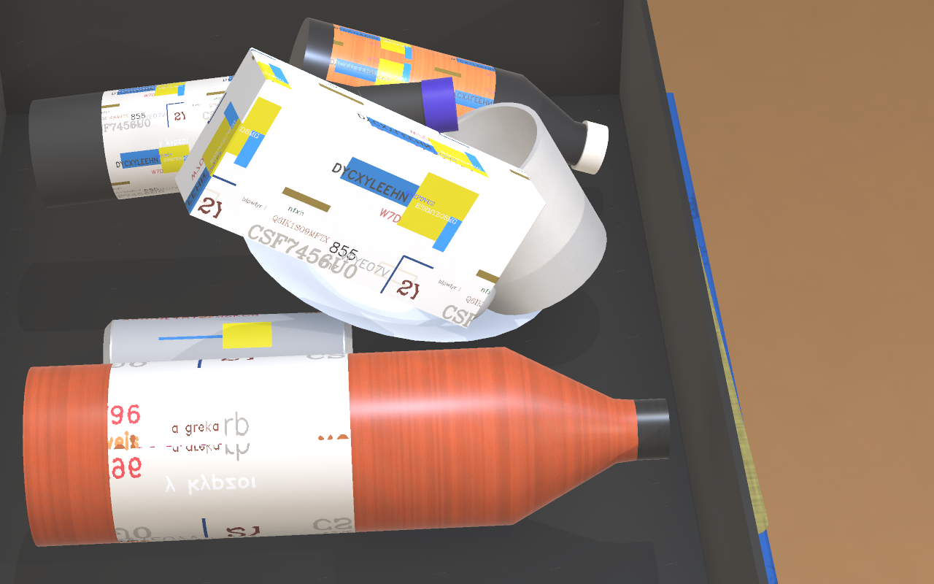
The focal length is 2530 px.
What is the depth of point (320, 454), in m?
1.201
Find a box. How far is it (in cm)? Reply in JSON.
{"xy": [357, 190], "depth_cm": 126.6}
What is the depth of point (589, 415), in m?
1.229
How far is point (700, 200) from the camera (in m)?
2.763
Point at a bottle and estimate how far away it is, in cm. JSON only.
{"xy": [314, 444], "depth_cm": 120.1}
